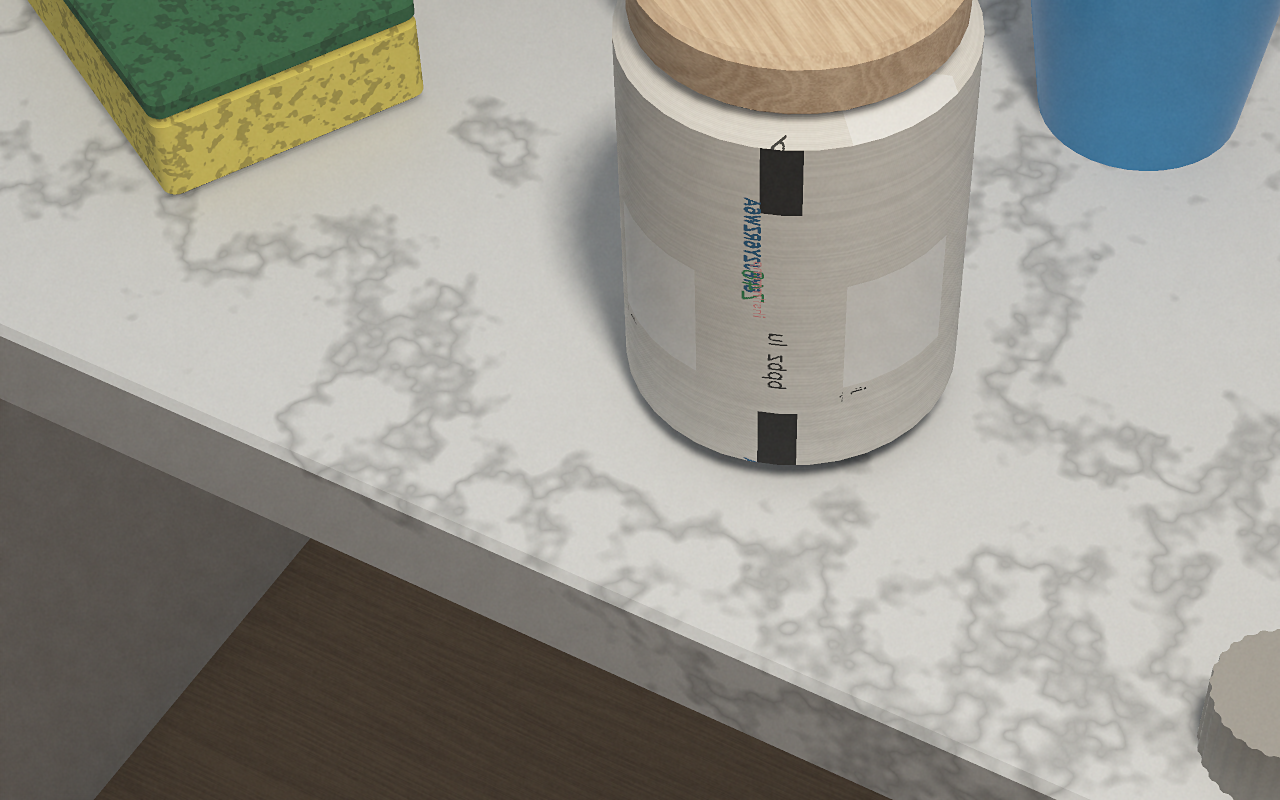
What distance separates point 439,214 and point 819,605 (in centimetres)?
15.2

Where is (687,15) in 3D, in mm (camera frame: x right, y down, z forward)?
(9, -75, 510)

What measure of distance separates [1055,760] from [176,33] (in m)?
0.282

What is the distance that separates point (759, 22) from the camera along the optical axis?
20.01 inches

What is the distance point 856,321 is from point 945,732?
88 millimetres

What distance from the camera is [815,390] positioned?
0.565 meters

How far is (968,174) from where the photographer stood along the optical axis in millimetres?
553

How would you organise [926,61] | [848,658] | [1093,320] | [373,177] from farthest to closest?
[373,177] → [1093,320] → [848,658] → [926,61]

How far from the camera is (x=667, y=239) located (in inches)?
21.54

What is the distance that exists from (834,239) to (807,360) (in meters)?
0.036

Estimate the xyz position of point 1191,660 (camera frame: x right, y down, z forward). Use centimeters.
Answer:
(11.6, 5.5, 55.2)

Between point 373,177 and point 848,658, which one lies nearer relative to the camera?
point 848,658

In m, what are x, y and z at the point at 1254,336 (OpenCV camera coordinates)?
(0.144, -0.015, 0.614)

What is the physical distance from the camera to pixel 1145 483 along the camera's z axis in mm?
585

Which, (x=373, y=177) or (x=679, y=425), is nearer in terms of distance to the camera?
(x=679, y=425)

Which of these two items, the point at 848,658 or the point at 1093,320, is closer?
the point at 848,658

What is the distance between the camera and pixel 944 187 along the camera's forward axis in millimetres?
540

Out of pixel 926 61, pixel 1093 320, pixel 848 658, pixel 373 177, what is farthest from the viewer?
pixel 373 177

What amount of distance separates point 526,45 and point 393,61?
0.142ft

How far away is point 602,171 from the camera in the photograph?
0.658 meters

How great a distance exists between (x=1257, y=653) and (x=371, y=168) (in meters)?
0.258

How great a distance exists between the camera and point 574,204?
65.0 centimetres

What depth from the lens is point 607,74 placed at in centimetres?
68.2
